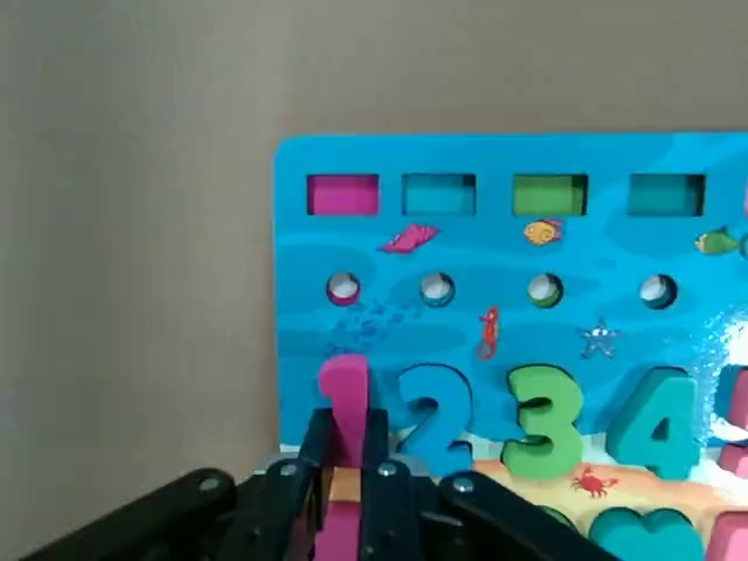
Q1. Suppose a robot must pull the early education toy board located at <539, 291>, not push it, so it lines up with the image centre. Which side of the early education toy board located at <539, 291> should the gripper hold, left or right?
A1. left

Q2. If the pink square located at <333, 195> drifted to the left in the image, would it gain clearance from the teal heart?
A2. yes

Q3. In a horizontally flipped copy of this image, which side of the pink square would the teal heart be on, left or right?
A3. left

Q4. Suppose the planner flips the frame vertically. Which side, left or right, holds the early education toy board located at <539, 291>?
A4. right

